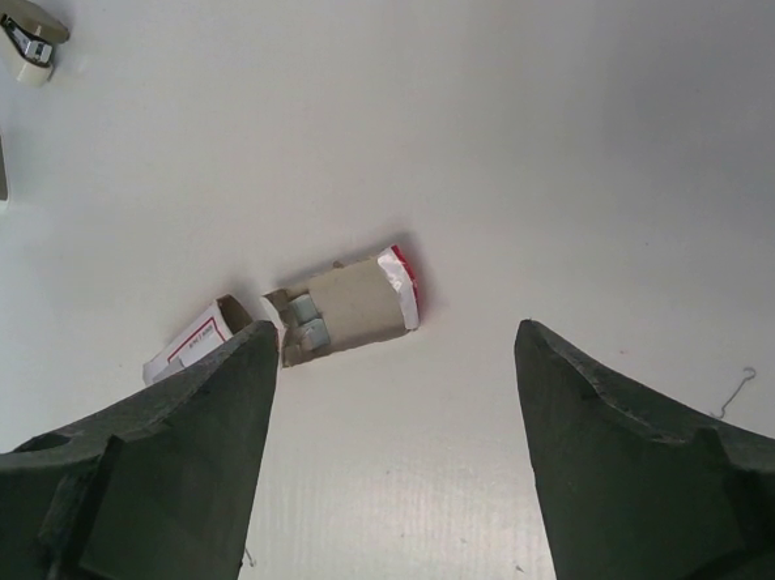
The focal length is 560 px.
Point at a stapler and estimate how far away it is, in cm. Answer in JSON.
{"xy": [29, 32], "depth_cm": 35.1}
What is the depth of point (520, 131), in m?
0.219
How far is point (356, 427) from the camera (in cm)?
25.5
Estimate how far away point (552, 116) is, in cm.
21.3
